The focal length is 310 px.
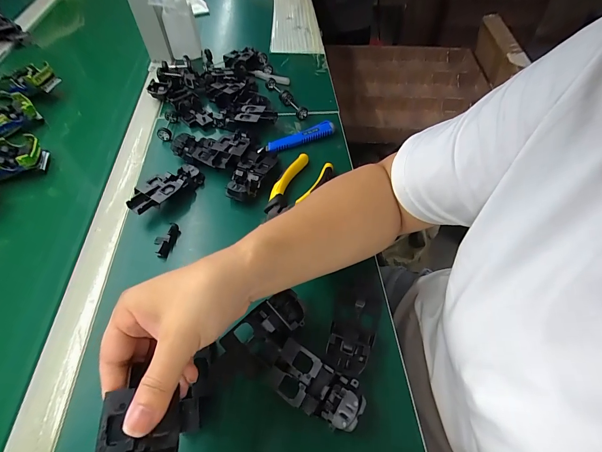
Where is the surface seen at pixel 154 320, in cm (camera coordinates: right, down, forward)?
(-9.5, 6.1, 20.2)

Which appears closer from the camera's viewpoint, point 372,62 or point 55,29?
point 55,29

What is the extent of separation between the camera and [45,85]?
50.9 cm

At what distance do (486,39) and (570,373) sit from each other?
1039 millimetres

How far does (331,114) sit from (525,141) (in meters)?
0.353

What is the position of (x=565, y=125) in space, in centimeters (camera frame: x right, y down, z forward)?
(15.9, -6.1, 18.8)

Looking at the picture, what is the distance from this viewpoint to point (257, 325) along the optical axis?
303 mm

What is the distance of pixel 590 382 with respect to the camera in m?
0.183

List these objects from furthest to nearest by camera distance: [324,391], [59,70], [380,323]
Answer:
[59,70] > [380,323] > [324,391]

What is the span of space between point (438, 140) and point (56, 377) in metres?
0.407

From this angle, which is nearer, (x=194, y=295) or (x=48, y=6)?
(x=194, y=295)

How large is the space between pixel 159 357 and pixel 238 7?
3.711 feet

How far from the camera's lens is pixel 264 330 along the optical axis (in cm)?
30.2

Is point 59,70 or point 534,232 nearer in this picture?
point 534,232

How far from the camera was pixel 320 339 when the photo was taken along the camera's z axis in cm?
29.9

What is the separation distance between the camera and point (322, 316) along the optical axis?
31.3cm

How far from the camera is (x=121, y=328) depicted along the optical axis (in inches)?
8.12

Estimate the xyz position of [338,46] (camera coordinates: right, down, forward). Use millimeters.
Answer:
(122, -578, 1013)

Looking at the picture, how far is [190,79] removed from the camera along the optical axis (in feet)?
1.696

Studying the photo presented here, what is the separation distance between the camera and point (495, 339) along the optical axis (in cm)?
23.7

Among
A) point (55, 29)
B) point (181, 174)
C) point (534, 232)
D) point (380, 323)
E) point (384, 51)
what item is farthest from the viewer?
point (384, 51)

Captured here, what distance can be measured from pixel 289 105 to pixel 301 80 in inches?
4.81

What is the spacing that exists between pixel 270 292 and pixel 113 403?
12.3 centimetres
